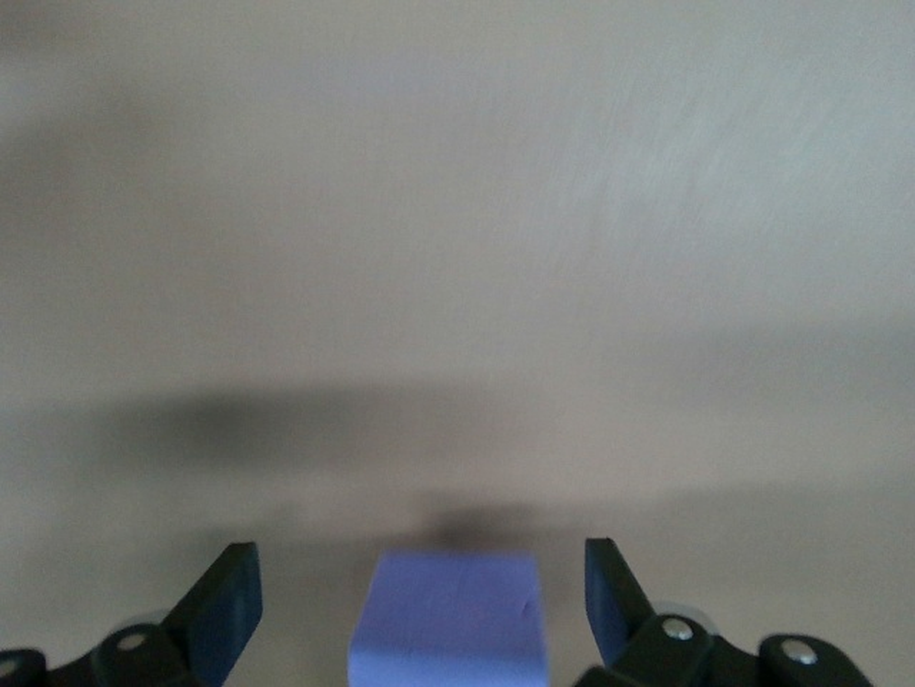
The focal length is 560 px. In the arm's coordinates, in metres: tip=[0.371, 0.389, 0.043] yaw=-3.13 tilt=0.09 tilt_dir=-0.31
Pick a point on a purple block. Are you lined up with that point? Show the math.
Purple block: at (451, 623)
Going straight down, the gripper lands at: (442, 491)
Error right in the picture: about 0.009 m
Error up in the picture: about -0.015 m
Picture right, in the arm's axes = (cos(yaw), sin(yaw)) = (cos(-3.13), sin(-3.13)) = (-1.000, -0.012)
Picture up, in the arm's axes = (-sin(yaw), cos(yaw)) = (0.012, -1.000)
Move = error right * picture right + error up * picture up = 0.009 * (-1.000, -0.012) + (-0.015) * (0.012, -1.000) = (-0.009, 0.015) m
New position = tip + move = (0.371, 0.389) + (-0.009, 0.015) = (0.362, 0.404) m
Length of the move = sqrt((-0.009)^2 + 0.015^2) = 0.017 m
Lined up (within 0.02 m)? 0.017 < 0.02, so yes
